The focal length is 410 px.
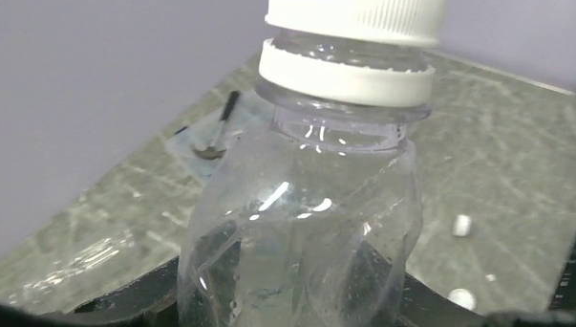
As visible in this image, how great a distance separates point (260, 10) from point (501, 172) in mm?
599

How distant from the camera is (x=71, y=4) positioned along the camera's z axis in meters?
0.618

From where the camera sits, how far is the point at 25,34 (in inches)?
23.12

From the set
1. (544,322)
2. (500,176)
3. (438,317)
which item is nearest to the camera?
(544,322)

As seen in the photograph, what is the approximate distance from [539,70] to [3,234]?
39.57 inches

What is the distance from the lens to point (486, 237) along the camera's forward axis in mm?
565

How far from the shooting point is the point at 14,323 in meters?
0.041

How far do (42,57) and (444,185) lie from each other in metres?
0.627

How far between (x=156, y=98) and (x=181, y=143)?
0.130 metres

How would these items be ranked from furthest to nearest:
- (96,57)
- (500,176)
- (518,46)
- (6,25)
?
1. (518,46)
2. (96,57)
3. (500,176)
4. (6,25)

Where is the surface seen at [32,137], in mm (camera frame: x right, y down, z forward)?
(-387, -39, 642)

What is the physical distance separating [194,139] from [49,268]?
0.981 feet

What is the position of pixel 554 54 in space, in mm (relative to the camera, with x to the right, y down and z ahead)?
(509, -209, 766)

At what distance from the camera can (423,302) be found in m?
0.080

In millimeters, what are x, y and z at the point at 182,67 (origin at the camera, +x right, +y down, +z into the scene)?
(-201, -184, 816)

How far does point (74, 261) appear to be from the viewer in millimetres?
637

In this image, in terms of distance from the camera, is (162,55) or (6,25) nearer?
(6,25)

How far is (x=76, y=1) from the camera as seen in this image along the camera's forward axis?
0.623 meters

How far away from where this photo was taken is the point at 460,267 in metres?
0.542

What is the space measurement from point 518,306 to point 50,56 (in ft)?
2.395

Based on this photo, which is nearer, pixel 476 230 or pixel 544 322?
pixel 544 322

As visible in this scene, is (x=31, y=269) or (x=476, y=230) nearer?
(x=476, y=230)

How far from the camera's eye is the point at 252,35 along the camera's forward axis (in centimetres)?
92.9
